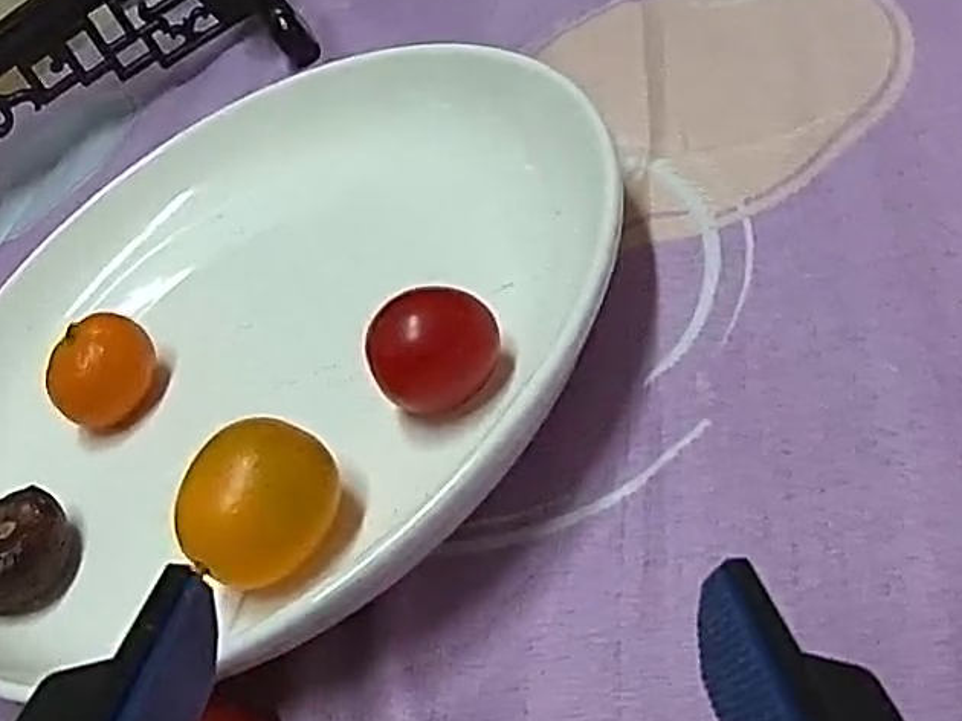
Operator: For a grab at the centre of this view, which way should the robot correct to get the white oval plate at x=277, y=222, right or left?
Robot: left
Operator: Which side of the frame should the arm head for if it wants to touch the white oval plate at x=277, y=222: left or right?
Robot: left
